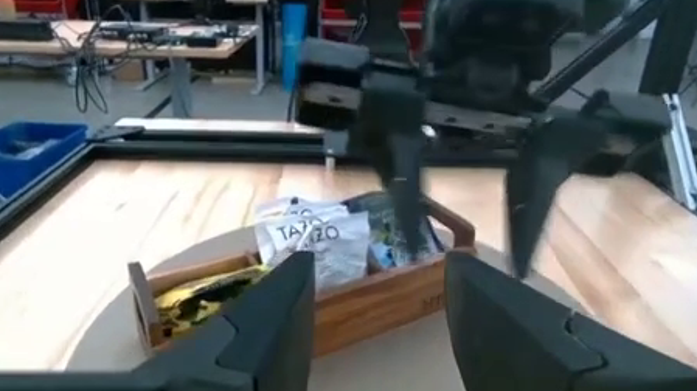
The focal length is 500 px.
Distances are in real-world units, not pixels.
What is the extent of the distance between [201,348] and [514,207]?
0.708 ft

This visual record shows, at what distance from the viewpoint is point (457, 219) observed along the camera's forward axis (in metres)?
0.402

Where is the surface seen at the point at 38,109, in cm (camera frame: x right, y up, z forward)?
(-200.8, 55.7, 317.2)

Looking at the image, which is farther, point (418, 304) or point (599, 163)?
point (418, 304)

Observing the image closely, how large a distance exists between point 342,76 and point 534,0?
8.9 centimetres

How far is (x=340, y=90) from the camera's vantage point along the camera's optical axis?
0.247 meters

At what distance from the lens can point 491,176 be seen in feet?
2.137

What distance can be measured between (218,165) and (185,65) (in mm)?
1699

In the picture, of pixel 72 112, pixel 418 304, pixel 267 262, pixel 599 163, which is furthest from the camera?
pixel 72 112

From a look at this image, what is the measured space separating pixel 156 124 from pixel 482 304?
0.758 m

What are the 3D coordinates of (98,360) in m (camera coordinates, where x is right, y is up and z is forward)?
(-0.168, -0.111, 0.333)

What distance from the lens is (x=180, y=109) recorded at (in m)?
2.279

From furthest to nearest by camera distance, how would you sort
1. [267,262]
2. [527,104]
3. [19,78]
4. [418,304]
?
[19,78]
[418,304]
[267,262]
[527,104]

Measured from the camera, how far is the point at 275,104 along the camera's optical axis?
358.5 cm

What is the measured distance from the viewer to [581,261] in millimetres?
472

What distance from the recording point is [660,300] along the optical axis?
1.383 feet

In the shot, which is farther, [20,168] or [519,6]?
[20,168]

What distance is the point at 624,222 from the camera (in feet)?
1.800

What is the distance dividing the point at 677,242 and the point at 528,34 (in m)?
0.396

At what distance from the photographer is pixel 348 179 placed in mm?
625

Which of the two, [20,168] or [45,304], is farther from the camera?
[20,168]

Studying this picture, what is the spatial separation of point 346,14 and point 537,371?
170.63 inches

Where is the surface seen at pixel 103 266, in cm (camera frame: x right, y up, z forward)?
(-21.5, -6.2, 43.5)
